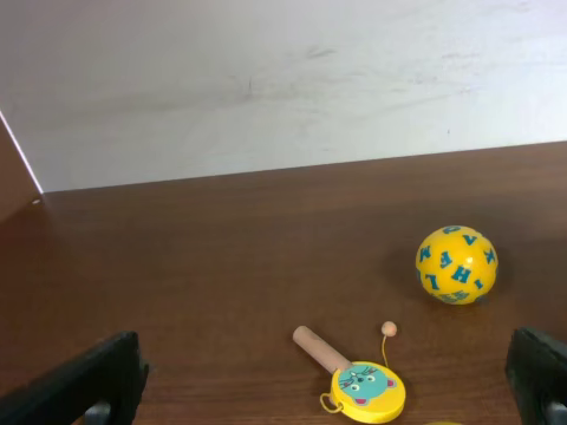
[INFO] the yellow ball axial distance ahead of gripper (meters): 0.194
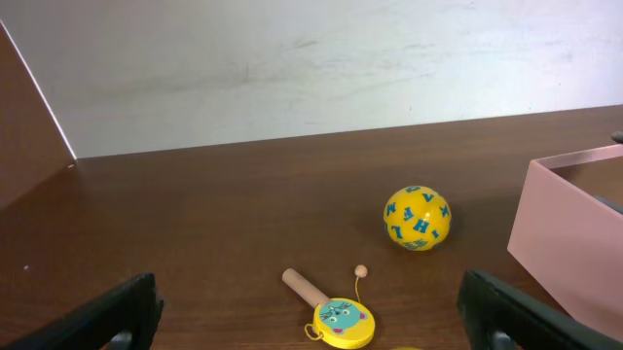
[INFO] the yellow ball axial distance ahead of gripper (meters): 0.195
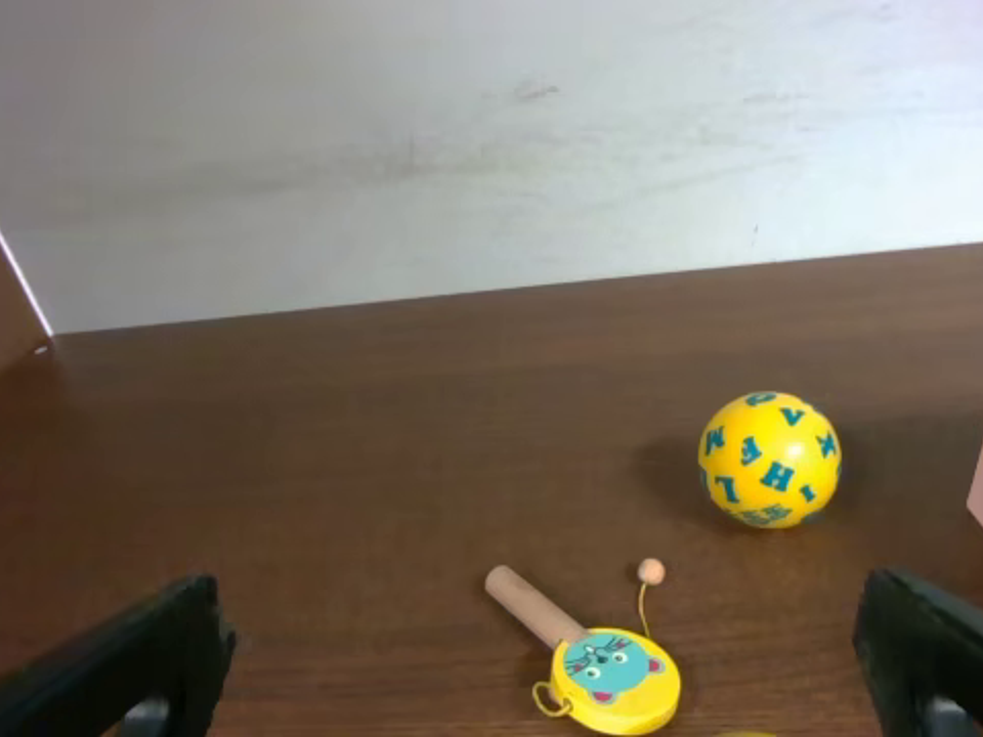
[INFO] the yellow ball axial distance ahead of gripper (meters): 0.194
